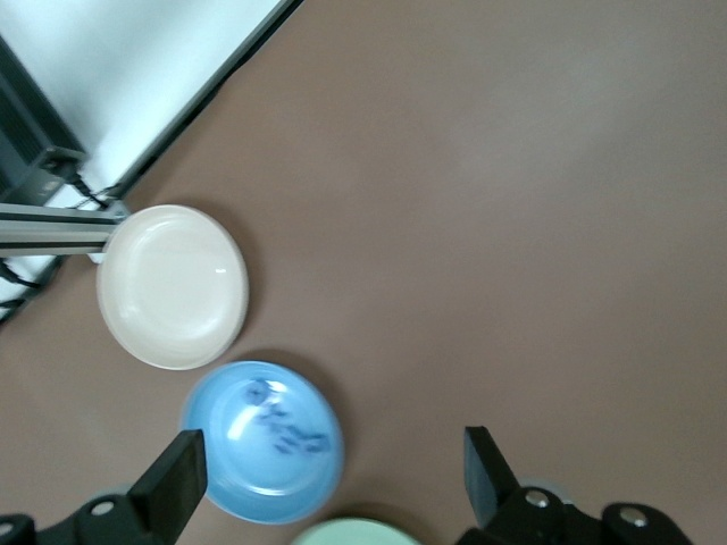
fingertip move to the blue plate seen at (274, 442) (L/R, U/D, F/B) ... 9.7 cm to the left; 18.6 cm down; 35.0 cm forward.
